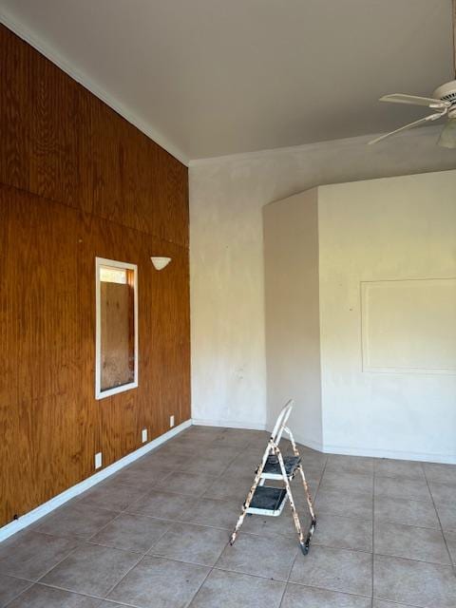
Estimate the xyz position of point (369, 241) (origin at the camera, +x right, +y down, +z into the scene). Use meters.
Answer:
(1.46, -0.64, 4.38)

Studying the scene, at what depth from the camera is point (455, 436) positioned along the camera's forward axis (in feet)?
13.6

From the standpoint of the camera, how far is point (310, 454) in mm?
4426

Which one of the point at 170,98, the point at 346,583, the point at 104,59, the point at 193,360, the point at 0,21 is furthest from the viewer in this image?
the point at 193,360

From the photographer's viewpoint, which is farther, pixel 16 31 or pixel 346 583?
pixel 16 31

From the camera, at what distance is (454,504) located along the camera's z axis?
3270mm

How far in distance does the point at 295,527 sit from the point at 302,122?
12.8 ft

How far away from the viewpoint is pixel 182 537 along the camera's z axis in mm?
2850

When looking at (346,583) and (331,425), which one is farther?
(331,425)

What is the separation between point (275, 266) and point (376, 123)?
1.91 m

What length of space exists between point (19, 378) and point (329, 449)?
311 cm

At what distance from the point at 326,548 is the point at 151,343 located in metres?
2.72

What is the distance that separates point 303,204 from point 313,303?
1.11 m

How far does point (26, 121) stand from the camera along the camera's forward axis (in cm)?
302

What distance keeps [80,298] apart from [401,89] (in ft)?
11.4

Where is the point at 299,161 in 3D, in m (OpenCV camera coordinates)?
(0.89, -1.77, 5.29)

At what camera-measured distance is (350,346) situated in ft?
14.5

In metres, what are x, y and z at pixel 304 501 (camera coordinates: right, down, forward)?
(0.61, 1.57, 3.38)

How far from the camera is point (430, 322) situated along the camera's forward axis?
4.19 meters

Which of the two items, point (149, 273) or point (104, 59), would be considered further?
point (149, 273)

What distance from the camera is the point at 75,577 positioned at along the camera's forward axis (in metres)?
2.42

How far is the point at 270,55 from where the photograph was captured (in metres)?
3.40

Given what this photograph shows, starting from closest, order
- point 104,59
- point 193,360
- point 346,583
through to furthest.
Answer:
point 346,583
point 104,59
point 193,360
